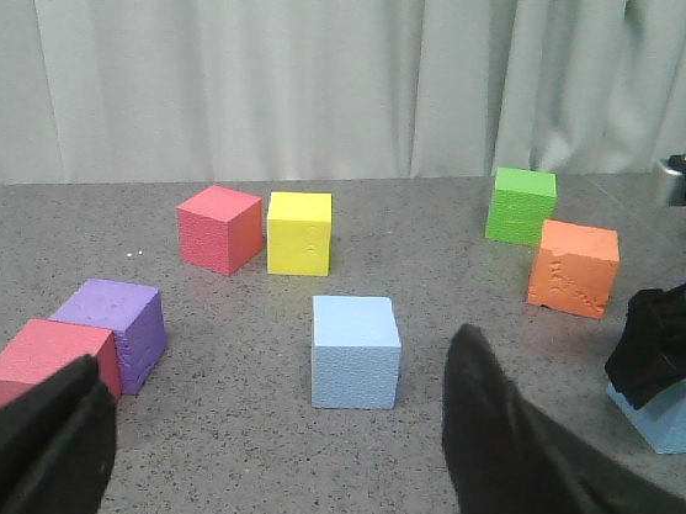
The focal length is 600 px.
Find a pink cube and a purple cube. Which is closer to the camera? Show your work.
Pink cube: at (219, 221), depth: about 56.0 cm
Purple cube: at (121, 307), depth: about 44.2 cm
Comparison: 44.2 < 56.0
Answer: purple cube
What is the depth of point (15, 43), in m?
0.675
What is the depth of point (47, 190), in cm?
74.8
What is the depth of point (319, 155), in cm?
77.4
